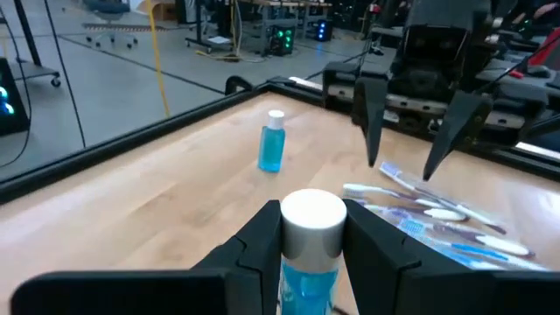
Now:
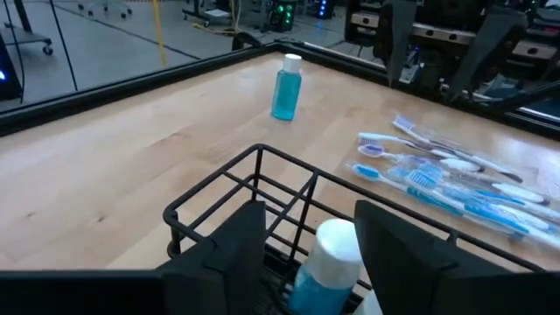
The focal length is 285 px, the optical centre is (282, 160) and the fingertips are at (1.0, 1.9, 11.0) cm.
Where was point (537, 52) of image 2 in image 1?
[507, 123]
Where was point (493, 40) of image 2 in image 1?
[464, 116]
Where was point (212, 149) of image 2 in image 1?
[197, 210]
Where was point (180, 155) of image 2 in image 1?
[164, 220]
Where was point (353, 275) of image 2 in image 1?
out of view
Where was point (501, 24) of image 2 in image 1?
[469, 103]
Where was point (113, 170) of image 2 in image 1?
[97, 241]
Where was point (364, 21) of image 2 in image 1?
[340, 93]
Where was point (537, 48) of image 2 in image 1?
[506, 119]
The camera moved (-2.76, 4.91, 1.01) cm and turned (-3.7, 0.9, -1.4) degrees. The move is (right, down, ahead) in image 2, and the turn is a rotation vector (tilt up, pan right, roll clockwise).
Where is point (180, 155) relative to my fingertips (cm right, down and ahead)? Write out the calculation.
Same point in image 1: (164, 220)
Lens distortion: small
Corrected for the turn = (164, 220) rotated by (3.7, -0.9, 1.4) degrees = (159, 198)
Shift in y = 198 − 155 = 43 px
Pixels from centre = 198 − 160 = 38 px
Depth = (focal length × move down − pixels from centre × move ahead) ÷ shift = (285 × 4.91 − 38 × 1.01) ÷ 43 = (1399.35 − 38.38) ÷ 43 = 1360.97 ÷ 43 = 31.7 cm
Right of the camera = (x − centre x) × depth ÷ focal length = (180 − 282) × 31.7 ÷ 285 = -11.3 cm
Down from the camera = (y − centre y) × depth ÷ focal length = (155 − 160) × 31.7 ÷ 285 = -0.6 cm
From the fingertips = (right, down, depth) − fingertips = (-11.3, -0.6, 31.7) − (1.0, 1.9, 11.0) = (-12.3, -2.5, 20.7) cm
Between the fingers? no
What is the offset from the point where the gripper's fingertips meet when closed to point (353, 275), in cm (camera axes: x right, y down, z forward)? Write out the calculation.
Same point in image 1: out of view, so can't triangulate
Depth ≈ 13.5 cm
Right of the camera = (x − centre x) × depth ÷ focal length = (353 − 282) × 13.5 ÷ 285 = 3.4 cm
Down from the camera = (y − centre y) × depth ÷ focal length = (275 − 160) × 13.5 ÷ 285 = 5.4 cm
From the fingertips = (right, down, depth) − fingertips = (3.4, 5.4, 13.5) − (1.0, 1.9, 11.0) = (2.4, 3.5, 2.5) cm
Between the fingers? no
